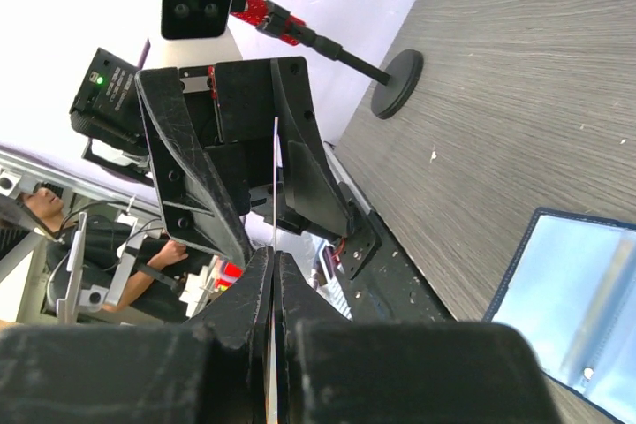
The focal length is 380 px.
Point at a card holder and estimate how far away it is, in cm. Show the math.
Location: (573, 299)
Edges: (568, 214), (568, 388)
Span in pixels = 388 - 214 = 174 px
Real span: about 10.9 cm
Depth = focal length * real span / span in pixels = 380 * 10.9 / 174 = 23.8 cm
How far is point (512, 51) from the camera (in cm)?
37.2
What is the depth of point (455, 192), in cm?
37.6
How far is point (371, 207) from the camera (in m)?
0.531
